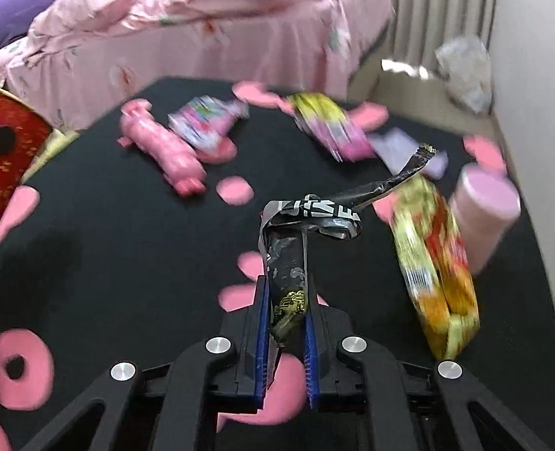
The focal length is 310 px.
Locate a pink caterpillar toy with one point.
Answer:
(161, 145)

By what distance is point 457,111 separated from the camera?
1421 mm

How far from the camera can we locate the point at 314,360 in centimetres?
7.8

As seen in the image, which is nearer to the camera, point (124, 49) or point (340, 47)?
point (340, 47)

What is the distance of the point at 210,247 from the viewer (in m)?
0.217

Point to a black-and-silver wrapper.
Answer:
[289,267]

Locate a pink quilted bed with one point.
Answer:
(203, 27)

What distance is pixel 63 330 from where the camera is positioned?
16.1 cm

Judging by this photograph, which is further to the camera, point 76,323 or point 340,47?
point 340,47

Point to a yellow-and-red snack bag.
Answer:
[434,263]

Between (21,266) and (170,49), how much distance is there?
0.562m

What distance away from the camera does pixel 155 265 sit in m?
0.204

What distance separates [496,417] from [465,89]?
181.9 cm

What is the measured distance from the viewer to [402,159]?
11.67 inches

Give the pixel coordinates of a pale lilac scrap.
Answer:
(399, 148)

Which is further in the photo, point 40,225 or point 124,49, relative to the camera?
point 124,49

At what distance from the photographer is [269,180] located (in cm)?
27.0

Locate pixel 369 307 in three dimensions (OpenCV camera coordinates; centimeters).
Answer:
(5.8, 5.3, 18.8)

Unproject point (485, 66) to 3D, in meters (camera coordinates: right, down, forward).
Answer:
(1.140, -0.856, 1.248)

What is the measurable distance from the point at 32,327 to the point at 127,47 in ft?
2.303

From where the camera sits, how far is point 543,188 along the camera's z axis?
28.28 inches

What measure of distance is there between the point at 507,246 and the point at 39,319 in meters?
0.381

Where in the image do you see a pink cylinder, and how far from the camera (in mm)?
(487, 213), 167 mm
